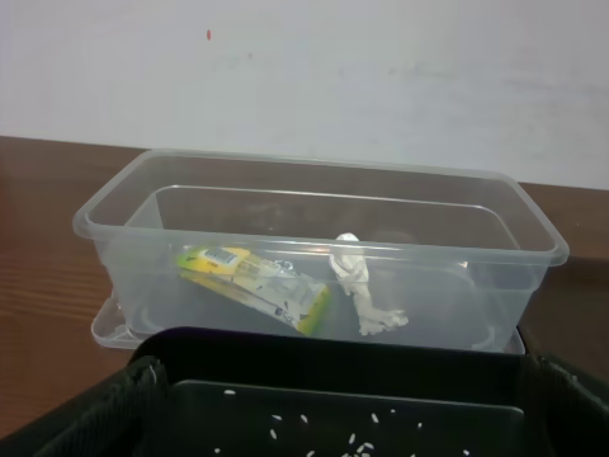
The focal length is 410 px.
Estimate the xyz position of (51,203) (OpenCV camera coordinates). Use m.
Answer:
(-0.283, -0.028, 0.487)

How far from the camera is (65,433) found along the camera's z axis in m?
0.065

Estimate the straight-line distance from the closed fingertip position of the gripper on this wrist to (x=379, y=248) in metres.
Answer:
0.155

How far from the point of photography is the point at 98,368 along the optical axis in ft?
0.969

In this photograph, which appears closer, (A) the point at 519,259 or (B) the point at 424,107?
(A) the point at 519,259

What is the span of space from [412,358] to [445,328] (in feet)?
0.140

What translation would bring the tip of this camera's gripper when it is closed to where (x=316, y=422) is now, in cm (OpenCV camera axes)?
(0.0, 8.7, 16.2)

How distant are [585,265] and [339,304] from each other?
0.982ft

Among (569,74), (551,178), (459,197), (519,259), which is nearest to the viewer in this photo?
(519,259)

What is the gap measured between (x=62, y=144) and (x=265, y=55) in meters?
0.336

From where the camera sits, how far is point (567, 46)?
1.579 ft

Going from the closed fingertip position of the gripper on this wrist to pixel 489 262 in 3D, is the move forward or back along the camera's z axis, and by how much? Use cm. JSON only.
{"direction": "forward", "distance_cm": 15.0}

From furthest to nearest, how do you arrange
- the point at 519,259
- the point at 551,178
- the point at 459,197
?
the point at 551,178
the point at 459,197
the point at 519,259

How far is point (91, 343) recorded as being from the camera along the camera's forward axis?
31.4cm

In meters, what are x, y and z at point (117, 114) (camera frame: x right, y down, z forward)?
(-0.262, -0.161, 0.606)

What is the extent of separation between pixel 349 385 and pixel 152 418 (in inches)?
8.05

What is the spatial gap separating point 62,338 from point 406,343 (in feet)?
0.833

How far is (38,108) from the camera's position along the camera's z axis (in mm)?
616

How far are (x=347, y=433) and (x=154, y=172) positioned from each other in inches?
9.99

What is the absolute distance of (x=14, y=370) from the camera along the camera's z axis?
29.5 centimetres

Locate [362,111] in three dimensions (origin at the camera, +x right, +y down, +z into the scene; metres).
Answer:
(0.080, -0.160, 0.556)

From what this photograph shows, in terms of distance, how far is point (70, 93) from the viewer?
1.962 feet

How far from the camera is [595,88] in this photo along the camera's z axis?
50.1 cm

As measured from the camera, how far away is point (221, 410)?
26.5 centimetres

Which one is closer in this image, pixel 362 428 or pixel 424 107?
pixel 362 428

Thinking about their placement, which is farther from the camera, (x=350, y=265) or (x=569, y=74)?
(x=569, y=74)

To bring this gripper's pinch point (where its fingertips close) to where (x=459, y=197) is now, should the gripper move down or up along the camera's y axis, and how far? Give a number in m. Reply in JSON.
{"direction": "up", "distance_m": 0.062}
